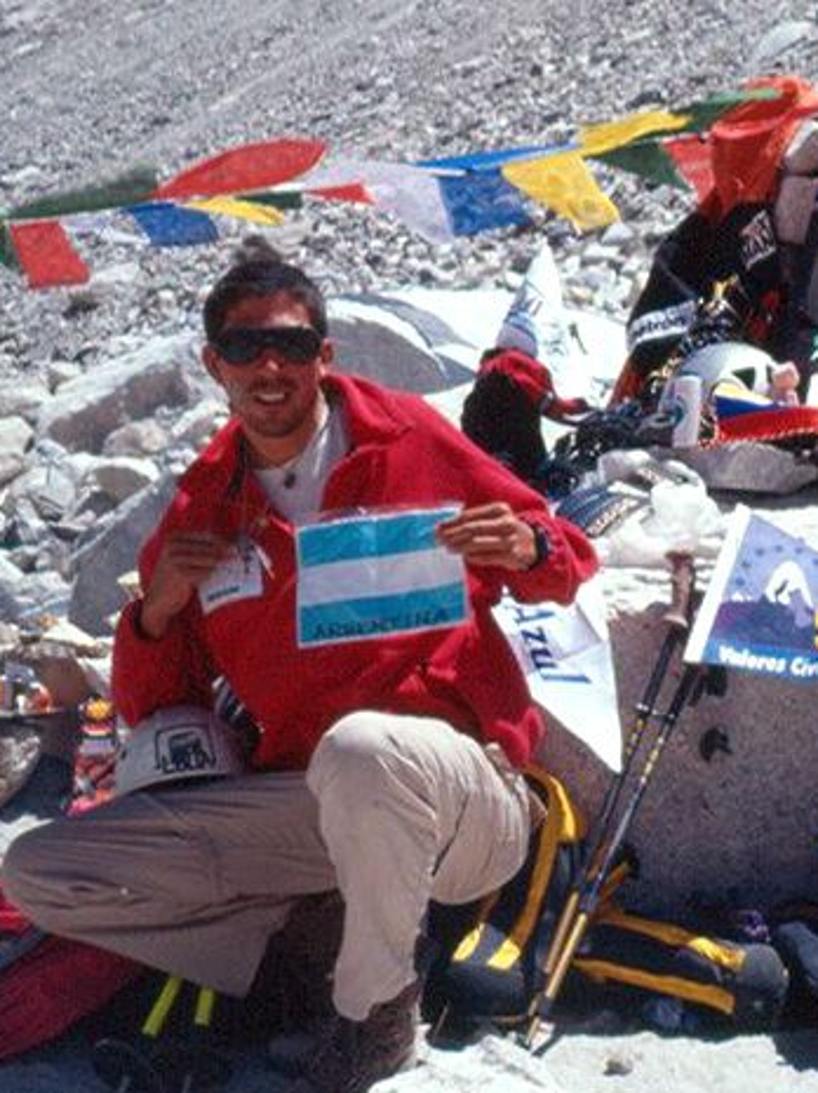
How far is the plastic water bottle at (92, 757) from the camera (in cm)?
607.0
